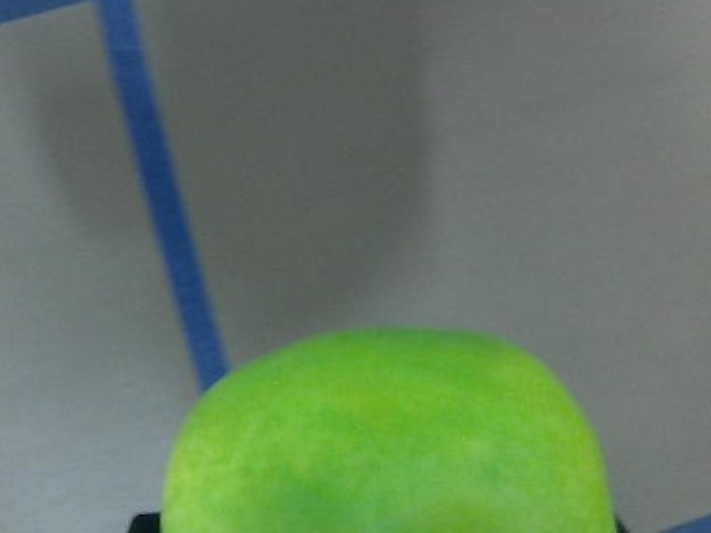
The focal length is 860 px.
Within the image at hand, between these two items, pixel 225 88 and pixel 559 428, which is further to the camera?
pixel 225 88

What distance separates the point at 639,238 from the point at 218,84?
0.155 metres

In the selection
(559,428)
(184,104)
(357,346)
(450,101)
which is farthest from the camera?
(450,101)

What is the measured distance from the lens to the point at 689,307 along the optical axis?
319 millimetres

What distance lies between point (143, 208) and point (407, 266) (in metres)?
0.088

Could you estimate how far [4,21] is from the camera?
232 mm

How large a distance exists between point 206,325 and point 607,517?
157mm

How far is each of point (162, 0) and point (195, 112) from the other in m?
0.033

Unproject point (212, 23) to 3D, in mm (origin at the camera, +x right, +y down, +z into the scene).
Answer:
(-42, -71, 248)

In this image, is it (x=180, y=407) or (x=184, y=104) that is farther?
(x=180, y=407)

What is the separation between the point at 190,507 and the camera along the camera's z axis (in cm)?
14.1

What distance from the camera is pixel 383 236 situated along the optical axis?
280mm

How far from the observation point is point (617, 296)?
0.310 metres

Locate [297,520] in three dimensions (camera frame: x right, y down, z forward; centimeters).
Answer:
(-0.9, 3.9, 13.4)

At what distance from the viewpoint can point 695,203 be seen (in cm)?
30.7

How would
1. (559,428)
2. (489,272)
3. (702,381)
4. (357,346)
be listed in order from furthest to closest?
(702,381) > (489,272) > (559,428) > (357,346)

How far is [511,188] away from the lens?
11.32 inches

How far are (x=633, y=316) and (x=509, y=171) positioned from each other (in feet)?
0.245

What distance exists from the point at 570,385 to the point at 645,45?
0.393 ft

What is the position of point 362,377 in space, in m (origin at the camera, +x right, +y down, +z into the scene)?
(0.001, 0.019, 0.149)

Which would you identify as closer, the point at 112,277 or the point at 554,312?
the point at 112,277

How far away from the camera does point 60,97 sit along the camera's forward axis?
9.52 inches

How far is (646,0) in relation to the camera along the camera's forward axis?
0.921ft
